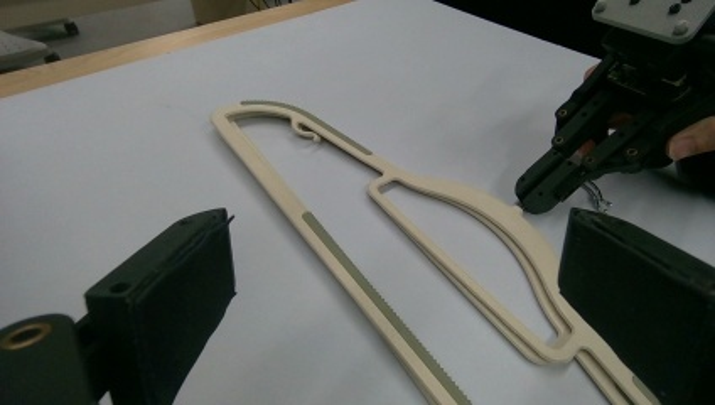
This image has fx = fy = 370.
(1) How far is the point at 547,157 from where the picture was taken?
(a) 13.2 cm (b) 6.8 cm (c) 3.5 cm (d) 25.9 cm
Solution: (d) 25.9 cm
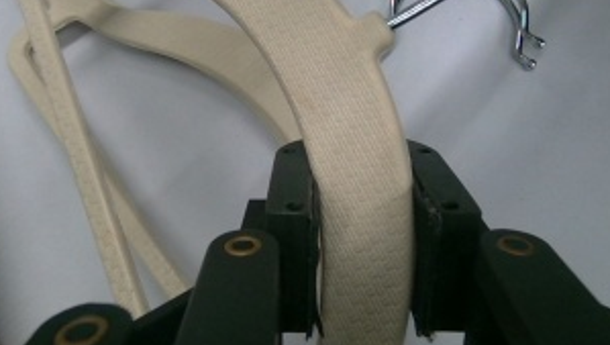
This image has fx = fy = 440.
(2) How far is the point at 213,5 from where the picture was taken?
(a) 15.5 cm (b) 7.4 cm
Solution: (a) 15.5 cm
